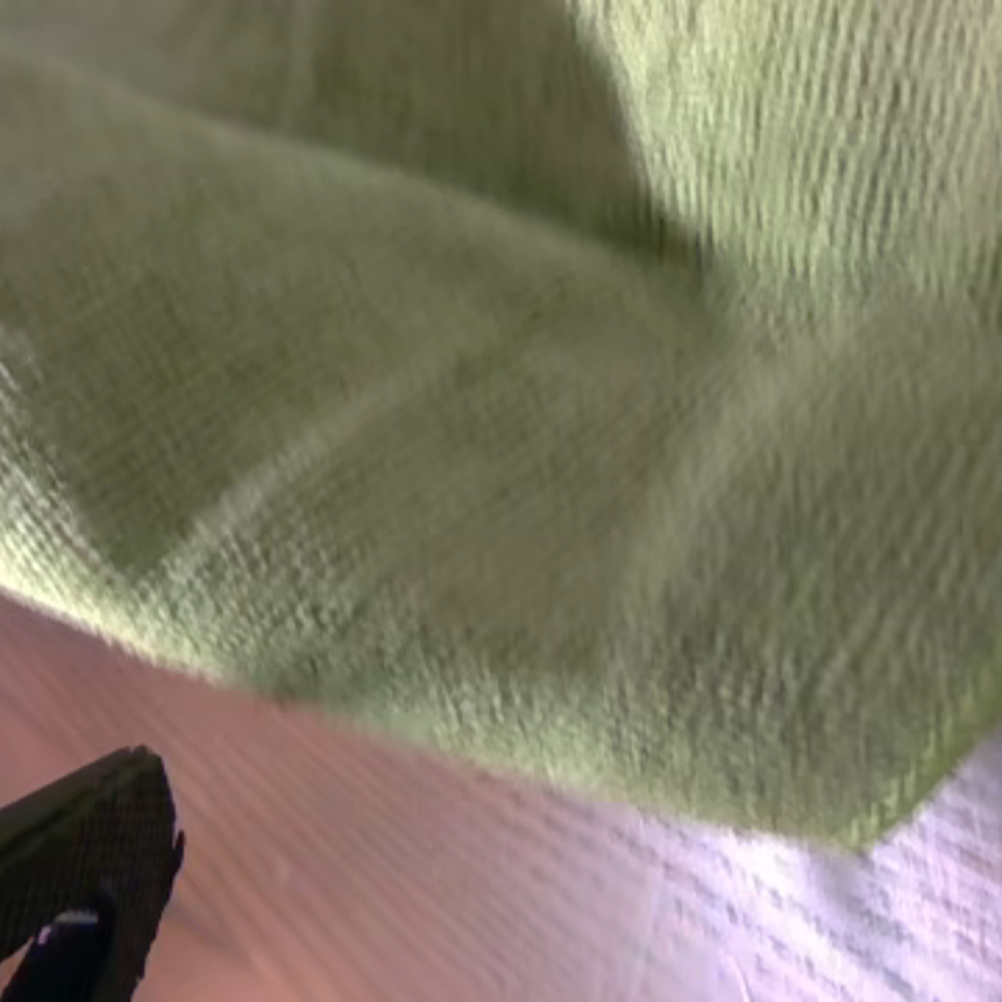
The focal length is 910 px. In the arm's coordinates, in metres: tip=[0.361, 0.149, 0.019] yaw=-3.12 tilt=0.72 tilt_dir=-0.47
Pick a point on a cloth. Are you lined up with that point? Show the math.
Cloth: at (683, 335)
Where the gripper would land if lowered straight down: (749, 737)
Error right in the picture ~ -0.004 m
Error up in the picture ~ 0.052 m
Picture right, in the arm's axes = (cos(yaw), sin(yaw)) = (cos(-3.12), sin(-3.12)) = (-1.000, -0.022)
Picture up, in the arm's axes = (-sin(yaw), cos(yaw)) = (0.022, -1.000)
Move = error right * picture right + error up * picture up = -0.004 * (-1.000, -0.022) + 0.052 * (0.022, -1.000) = (0.005, -0.052) m
New position = tip + move = (0.361, 0.149) + (0.005, -0.052) = (0.366, 0.097) m
Distance to move = sqrt(0.005**2 + (-0.052)**2) = 0.052 m
Lined up (within 0.02 m)? 0.052 >= 0.02, so no
